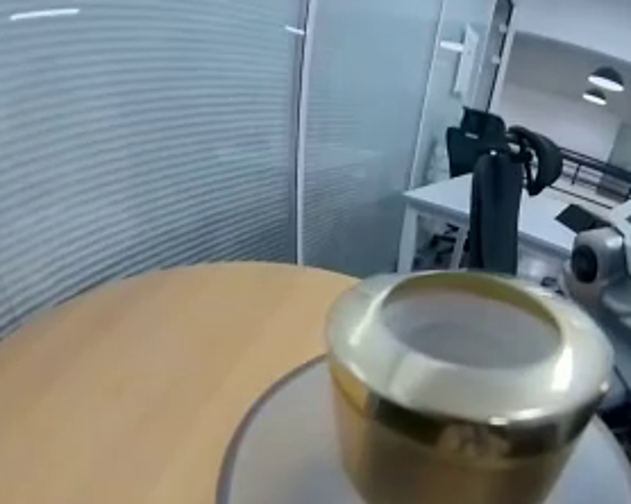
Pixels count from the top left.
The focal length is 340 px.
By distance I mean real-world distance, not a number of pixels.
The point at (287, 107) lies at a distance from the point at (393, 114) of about 0.77 meters.
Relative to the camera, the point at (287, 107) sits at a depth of 1.17 meters.
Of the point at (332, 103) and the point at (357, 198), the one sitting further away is the point at (357, 198).
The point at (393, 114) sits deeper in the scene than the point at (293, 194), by 0.42 meters.
